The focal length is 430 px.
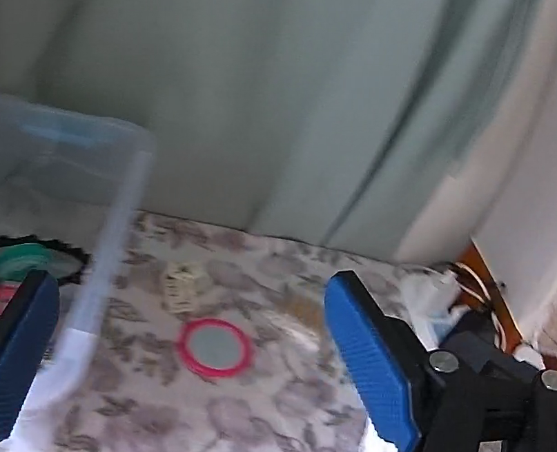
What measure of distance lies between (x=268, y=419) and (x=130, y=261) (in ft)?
0.752

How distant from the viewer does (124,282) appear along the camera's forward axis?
0.425m

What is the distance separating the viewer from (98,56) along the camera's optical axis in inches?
14.09

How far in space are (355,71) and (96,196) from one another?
285 mm

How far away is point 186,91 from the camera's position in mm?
396

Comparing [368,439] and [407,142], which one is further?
[407,142]

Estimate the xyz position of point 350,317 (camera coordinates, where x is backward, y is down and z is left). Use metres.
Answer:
(-0.104, 0.023, -0.019)

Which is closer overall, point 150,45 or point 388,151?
point 150,45

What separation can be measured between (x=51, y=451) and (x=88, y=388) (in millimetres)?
69

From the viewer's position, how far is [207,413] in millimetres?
344

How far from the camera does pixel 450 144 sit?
1.566 ft

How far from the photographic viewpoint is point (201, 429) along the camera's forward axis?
33.0 centimetres

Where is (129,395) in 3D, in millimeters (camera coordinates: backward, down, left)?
(-329, 150, 120)

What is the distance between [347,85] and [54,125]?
283mm

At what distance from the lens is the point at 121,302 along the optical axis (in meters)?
0.404

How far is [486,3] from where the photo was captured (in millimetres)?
348

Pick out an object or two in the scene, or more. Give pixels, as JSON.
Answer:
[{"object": "clear container", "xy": [109, 243]}, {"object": "pink-rimmed round mirror", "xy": [216, 348]}]
